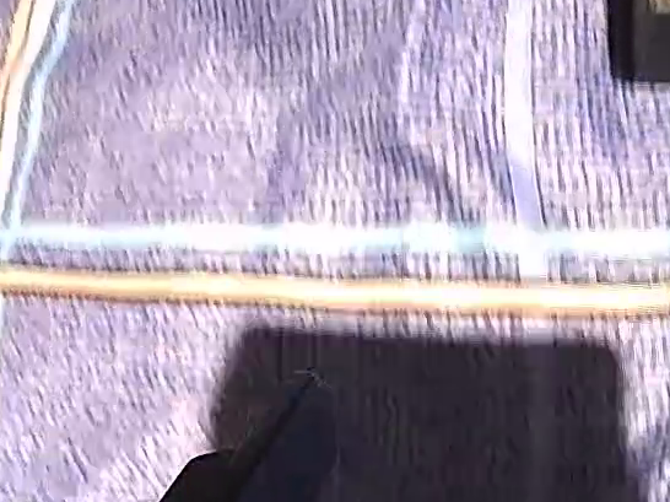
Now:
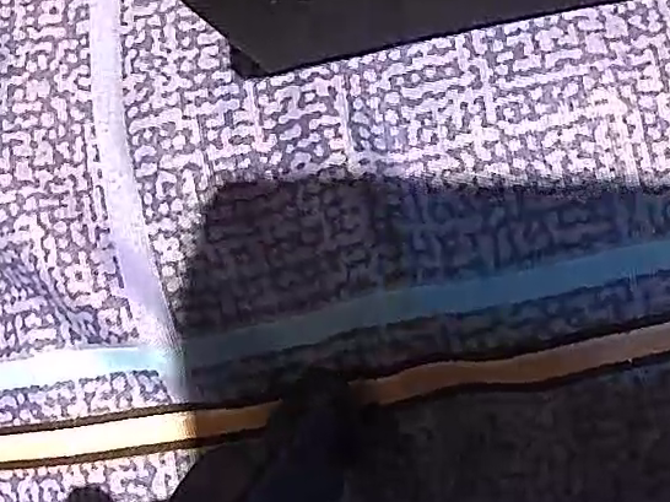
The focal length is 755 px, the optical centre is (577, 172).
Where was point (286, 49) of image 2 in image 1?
[660, 69]
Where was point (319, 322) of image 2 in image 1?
[656, 241]
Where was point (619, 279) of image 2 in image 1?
out of view
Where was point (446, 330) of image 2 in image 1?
out of view
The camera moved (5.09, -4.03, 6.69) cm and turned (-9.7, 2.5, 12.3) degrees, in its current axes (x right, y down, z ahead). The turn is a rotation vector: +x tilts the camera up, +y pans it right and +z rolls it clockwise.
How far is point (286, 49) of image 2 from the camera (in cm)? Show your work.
Match in image 1: (660, 69)
Lens distortion: too large to triangulate
Estimated depth ≈ 11.2 cm
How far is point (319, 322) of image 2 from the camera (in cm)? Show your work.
Match in image 1: (656, 241)
Lens distortion: too large to triangulate
Estimated depth ≈ 11.1 cm
